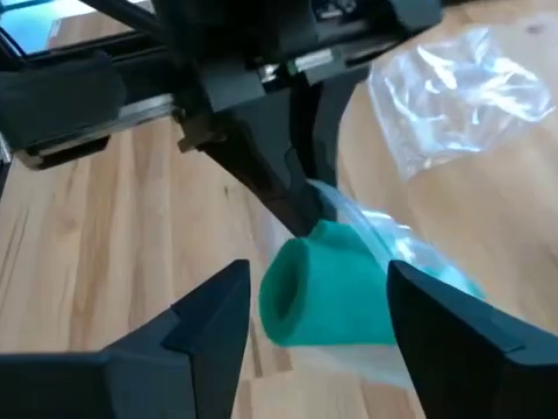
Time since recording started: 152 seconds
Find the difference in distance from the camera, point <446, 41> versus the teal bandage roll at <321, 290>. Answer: 30.6 centimetres
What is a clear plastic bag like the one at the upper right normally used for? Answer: It is normally used to hold or package items.
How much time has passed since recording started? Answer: 152 seconds have passed since recording started.
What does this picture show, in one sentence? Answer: Black robot grippers are handling a teal rolled item with clear plastic around it above a wooden surface, with a crumpled clear plastic bag lying nearby.
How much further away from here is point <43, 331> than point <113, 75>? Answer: 20.8 centimetres
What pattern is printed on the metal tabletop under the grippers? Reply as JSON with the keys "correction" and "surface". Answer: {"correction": "The surface is not metal; it has a wood grain look.", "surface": "light brown wood"}
